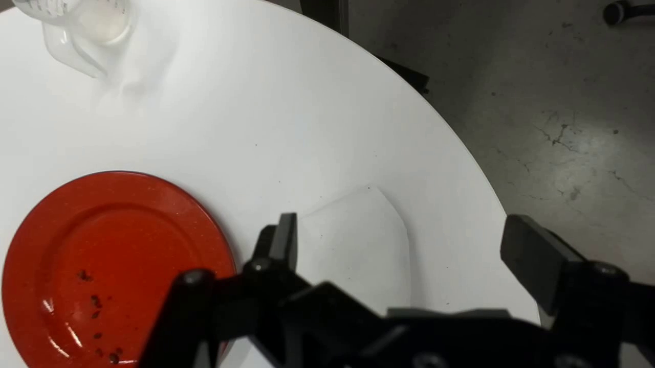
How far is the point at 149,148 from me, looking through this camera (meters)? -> Maybe 0.436 meters.
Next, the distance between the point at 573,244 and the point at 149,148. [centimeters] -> approx 130.9 centimeters
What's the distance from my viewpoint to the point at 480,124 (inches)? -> About 48.5 inches.
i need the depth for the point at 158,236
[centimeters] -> Somewhere near 42.2 centimeters.
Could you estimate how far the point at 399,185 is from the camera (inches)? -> Approximately 16.4 inches.
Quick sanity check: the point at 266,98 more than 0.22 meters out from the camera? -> Yes.
